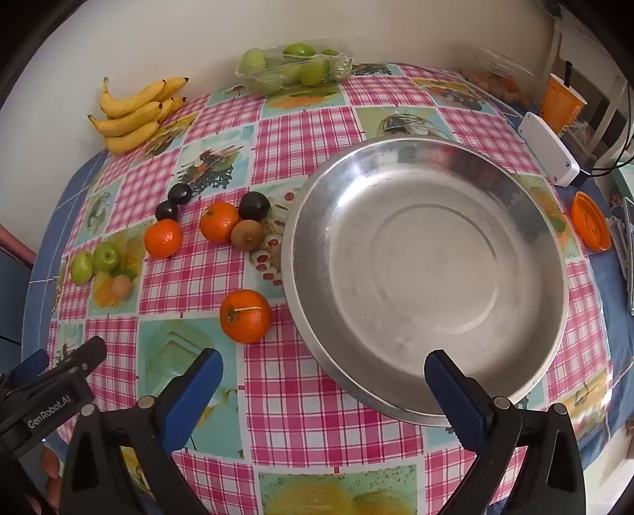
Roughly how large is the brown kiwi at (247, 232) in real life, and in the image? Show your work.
Real span ≈ 2.6 cm
Edges: (247, 219), (247, 251)
Span in the image = 251 - 219 = 32 px
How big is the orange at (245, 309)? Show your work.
Real span ≈ 3.6 cm
Edges: (245, 289), (245, 343)
Span in the image = 343 - 289 = 54 px
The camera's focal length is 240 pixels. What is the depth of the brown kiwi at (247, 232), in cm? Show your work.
Depth = focal length * real span / span in the image = 240 * 2.6 / 32 = 19.5 cm
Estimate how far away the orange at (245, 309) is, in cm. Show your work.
Depth = focal length * real span / span in the image = 240 * 3.6 / 54 = 16.0 cm
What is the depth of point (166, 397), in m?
0.064
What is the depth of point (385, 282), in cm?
17.7
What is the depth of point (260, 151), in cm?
24.6
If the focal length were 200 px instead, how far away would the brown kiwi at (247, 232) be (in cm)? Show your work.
Depth = focal length * real span / span in the image = 200 * 2.6 / 32 = 16.2 cm
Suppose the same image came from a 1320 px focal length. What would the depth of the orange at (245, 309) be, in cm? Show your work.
Depth = focal length * real span / span in the image = 1320 * 3.6 / 54 = 88.0 cm
